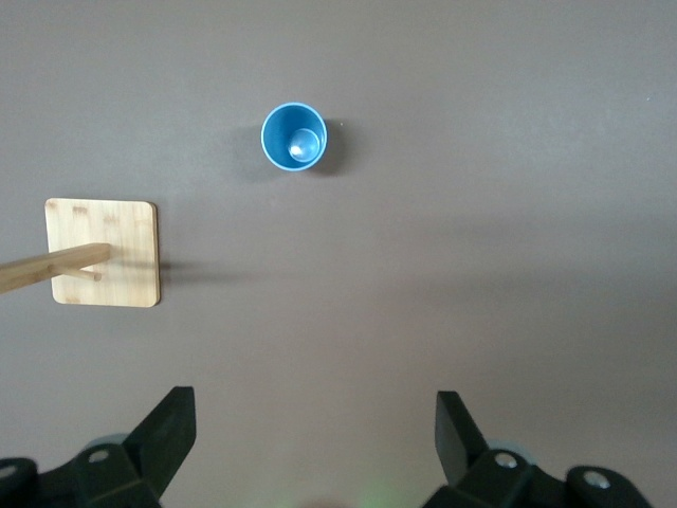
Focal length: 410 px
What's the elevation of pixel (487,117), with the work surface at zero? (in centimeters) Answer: 0.0
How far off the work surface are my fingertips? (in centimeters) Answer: 45.7
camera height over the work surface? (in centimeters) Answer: 60.8
